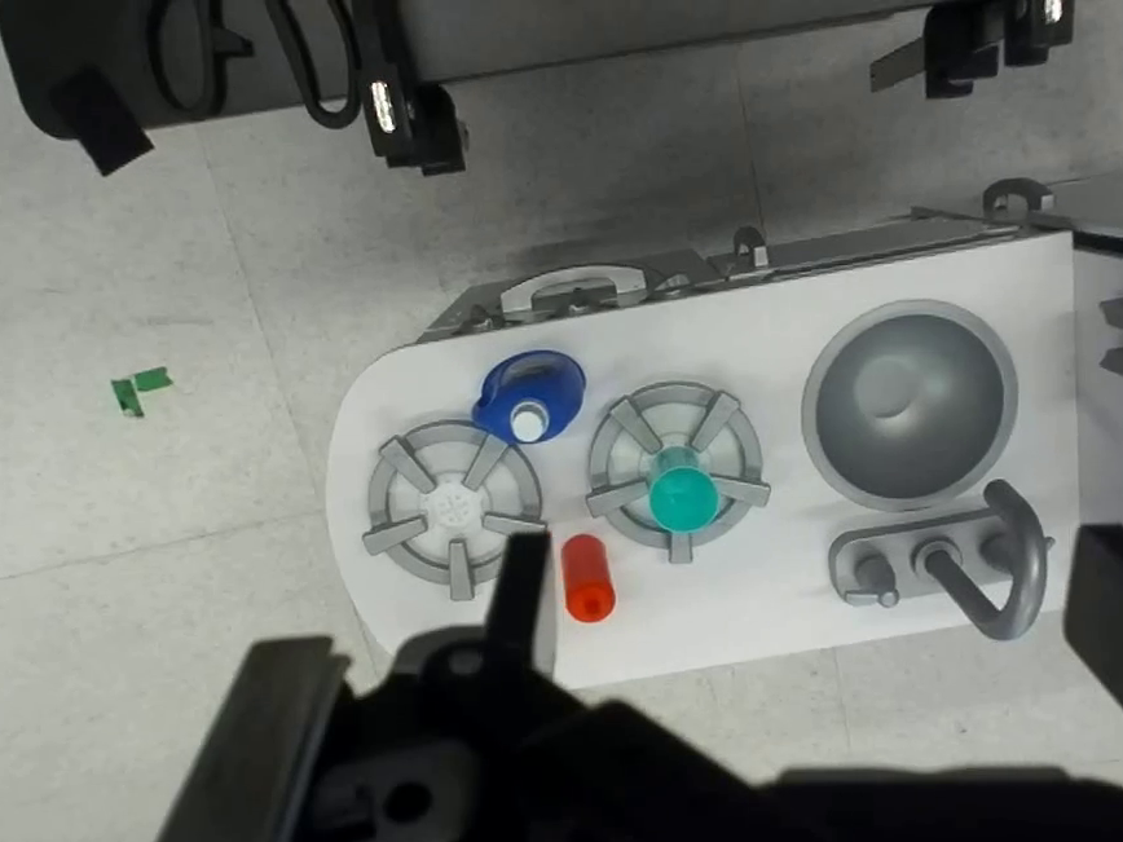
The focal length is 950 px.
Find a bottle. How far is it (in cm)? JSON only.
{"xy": [533, 386], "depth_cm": 61.3}
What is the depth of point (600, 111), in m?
1.07
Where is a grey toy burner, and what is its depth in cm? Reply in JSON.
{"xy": [677, 411], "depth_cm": 71.2}
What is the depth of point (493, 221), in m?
1.10
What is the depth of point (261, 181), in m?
1.07
